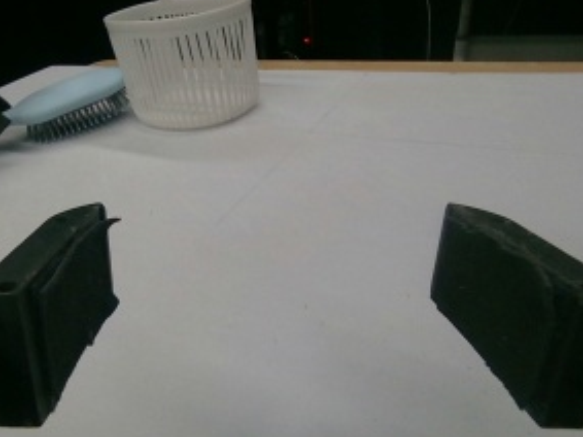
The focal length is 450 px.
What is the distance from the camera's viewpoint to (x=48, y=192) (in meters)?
0.32

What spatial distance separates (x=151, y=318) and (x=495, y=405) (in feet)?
0.46

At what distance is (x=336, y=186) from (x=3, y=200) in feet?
0.80

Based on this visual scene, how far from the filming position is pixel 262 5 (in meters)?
1.88

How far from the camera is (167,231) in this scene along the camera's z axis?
0.853ft

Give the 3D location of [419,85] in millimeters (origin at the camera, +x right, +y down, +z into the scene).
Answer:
(113, -120, 419)

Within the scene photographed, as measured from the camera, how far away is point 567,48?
149.5cm

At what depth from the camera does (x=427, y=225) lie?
24.5cm

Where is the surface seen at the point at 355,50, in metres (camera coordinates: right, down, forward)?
(0.246, -0.664, 1.811)

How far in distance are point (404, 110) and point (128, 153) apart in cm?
22.8

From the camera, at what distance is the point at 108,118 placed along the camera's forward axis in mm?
429

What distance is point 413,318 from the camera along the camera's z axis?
192 millimetres

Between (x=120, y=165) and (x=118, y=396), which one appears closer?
(x=118, y=396)

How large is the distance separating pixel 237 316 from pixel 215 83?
0.745 feet

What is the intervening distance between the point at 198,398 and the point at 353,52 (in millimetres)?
1829

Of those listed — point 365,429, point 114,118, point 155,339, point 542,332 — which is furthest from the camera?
point 114,118

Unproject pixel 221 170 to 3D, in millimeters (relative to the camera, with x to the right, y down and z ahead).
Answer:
(-51, -35, 318)

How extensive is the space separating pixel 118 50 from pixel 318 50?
165.2 cm

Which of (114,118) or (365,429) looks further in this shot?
(114,118)

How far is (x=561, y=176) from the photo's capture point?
27.3cm

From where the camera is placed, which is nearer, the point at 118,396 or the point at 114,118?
the point at 118,396

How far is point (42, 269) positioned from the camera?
6.5 cm

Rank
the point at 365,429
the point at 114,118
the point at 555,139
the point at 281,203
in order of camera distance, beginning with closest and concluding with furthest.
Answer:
the point at 365,429 → the point at 281,203 → the point at 555,139 → the point at 114,118
